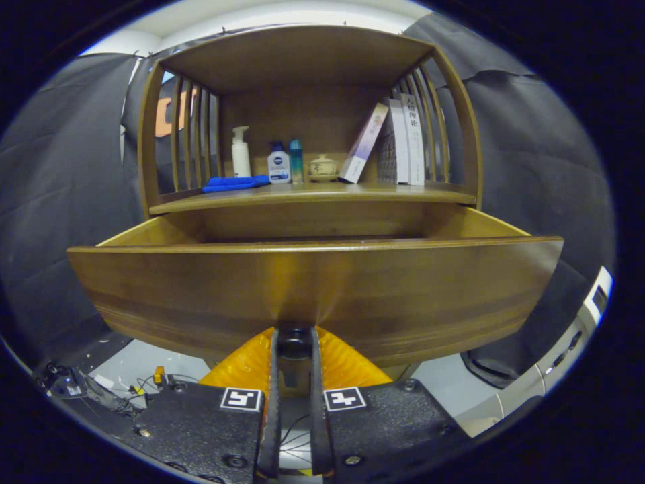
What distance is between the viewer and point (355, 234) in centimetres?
42.4

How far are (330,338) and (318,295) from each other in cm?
3.4

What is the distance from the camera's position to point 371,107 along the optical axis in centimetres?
52.0

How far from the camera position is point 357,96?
1.655ft

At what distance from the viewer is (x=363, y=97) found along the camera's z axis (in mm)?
505

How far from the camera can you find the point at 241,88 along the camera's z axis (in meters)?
0.45

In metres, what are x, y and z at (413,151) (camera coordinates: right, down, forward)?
(0.217, -0.238, 0.428)

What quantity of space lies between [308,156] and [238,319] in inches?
22.50

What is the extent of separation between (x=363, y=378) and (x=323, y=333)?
2.07 inches

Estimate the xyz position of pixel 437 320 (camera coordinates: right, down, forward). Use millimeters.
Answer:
(95, 72, 147)

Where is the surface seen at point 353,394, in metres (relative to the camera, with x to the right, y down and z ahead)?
(0.015, 0.069, 0.064)

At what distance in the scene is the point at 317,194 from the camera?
0.29 meters

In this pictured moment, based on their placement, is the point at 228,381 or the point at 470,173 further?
the point at 470,173

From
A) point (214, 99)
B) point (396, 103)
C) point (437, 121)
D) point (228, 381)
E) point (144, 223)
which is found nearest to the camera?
point (228, 381)

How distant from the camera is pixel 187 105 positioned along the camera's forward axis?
0.33 m

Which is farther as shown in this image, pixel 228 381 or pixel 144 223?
pixel 144 223

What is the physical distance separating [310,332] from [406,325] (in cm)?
7.3

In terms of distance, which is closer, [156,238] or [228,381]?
[228,381]

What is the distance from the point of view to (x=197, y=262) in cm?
11.9

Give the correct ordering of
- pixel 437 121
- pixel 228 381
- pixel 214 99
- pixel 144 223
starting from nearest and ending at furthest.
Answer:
1. pixel 228 381
2. pixel 144 223
3. pixel 437 121
4. pixel 214 99

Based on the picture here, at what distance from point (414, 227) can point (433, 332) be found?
315mm

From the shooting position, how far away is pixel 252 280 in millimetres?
125

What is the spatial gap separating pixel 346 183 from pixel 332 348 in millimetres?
432
